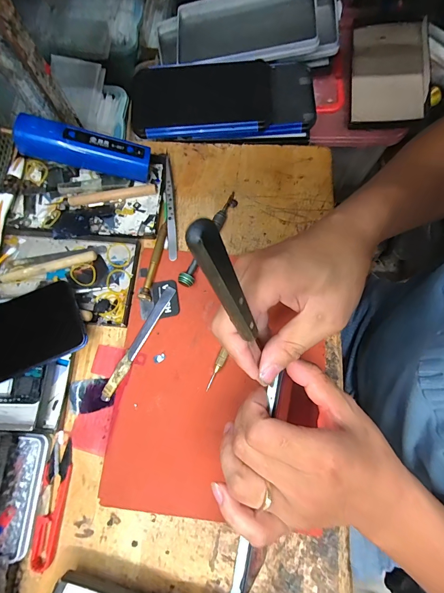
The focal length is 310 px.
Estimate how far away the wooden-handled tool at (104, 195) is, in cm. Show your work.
Opposite edges: (50, 204), (156, 189)
True size across the view ≈ 12.4 cm
Size in pixels = √((156 - 50)² + (204 - 189)²) = 107 px
Depth = focal length · true size / size in pixels = 310 · 12.4 / 107 = 35.9 cm
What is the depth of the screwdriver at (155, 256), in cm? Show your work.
Opposite edges: (163, 222), (143, 299)
True size across the view ≈ 8.7 cm
Size in pixels = √((163 - 143)² + (299 - 222)²) = 80 px
Depth = focal length · true size / size in pixels = 310 · 8.7 / 80 = 33.7 cm
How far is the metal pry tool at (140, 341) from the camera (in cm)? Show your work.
Opposite edges: (172, 286), (103, 401)
True size across the view ≈ 13.8 cm
Size in pixels = √((172 - 103)² + (401 - 286)²) = 134 px
Depth = focal length · true size / size in pixels = 310 · 13.8 / 134 = 31.9 cm
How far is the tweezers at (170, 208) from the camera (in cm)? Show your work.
Opposite edges: (167, 155), (174, 261)
True size across the view ≈ 12.1 cm
Size in pixels = √((174 - 167)² + (261 - 155)²) = 106 px
Depth = focal length · true size / size in pixels = 310 · 12.1 / 106 = 35.4 cm
